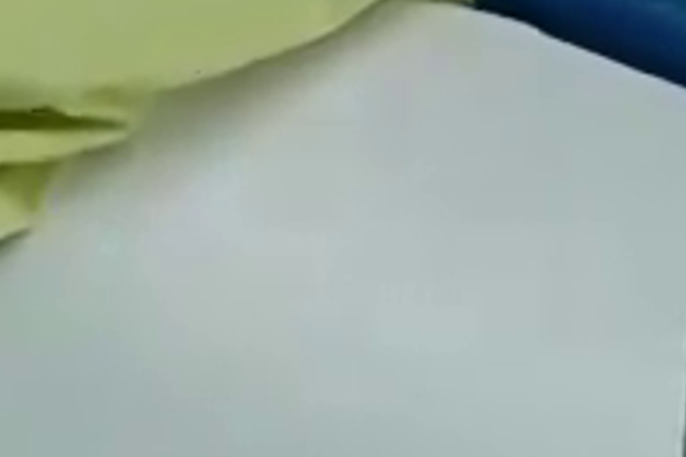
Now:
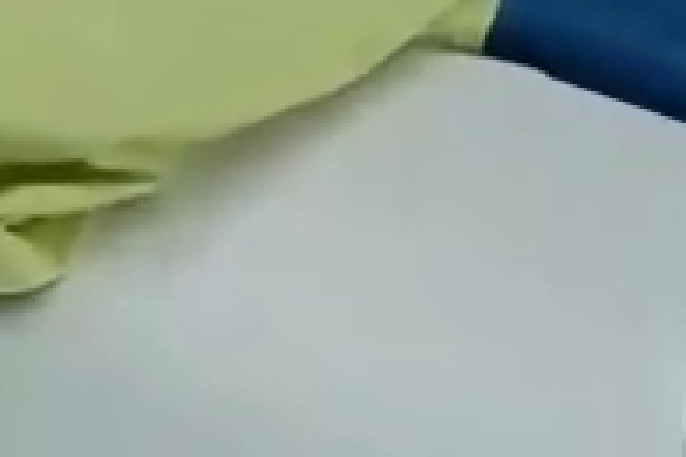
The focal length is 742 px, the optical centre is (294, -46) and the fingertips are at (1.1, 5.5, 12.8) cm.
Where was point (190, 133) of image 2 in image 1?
[161, 81]
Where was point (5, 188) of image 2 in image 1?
out of view
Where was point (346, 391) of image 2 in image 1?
[320, 353]
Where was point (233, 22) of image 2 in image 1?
out of view
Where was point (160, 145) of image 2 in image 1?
[129, 93]
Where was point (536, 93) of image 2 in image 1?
[523, 48]
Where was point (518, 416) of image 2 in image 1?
[497, 387]
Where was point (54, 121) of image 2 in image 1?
[28, 66]
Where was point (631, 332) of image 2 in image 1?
[614, 305]
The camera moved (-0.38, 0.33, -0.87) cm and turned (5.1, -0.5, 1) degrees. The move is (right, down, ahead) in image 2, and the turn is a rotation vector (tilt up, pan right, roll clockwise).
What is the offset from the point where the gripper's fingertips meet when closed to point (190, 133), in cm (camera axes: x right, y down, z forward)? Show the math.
Same point in image 1: (161, 81)
Lens distortion: too large to triangulate
Depth ≈ 25.4 cm
Right of the camera ≈ -3.7 cm
Down from the camera ≈ 6.3 cm
From the fingertips = (right, down, depth) - fingertips = (-3.7, 6.3, 25.4) - (1.1, 5.5, 12.8) = (-4.8, 0.8, 12.6) cm
Between the fingers? no
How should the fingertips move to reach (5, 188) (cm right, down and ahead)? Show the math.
Same point in image 1: out of view, so can't triangulate
Depth ≈ 24.0 cm
Right of the camera ≈ -10.3 cm
Down from the camera ≈ 8.3 cm
From the fingertips = (right, down, depth) - fingertips = (-10.3, 8.3, 24.0) - (1.1, 5.5, 12.8) = (-11.4, 2.8, 11.2) cm
Between the fingers? no
